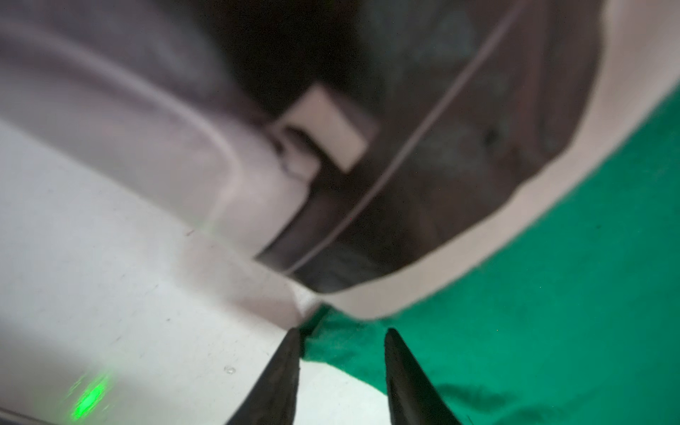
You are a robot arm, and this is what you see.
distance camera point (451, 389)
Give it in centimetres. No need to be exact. 13 cm
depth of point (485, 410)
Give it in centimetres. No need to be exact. 14 cm
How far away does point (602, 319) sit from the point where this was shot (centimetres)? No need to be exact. 12 cm
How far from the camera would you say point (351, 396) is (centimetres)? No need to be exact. 13 cm
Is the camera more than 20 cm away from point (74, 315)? no
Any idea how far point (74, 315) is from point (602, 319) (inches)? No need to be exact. 9 in
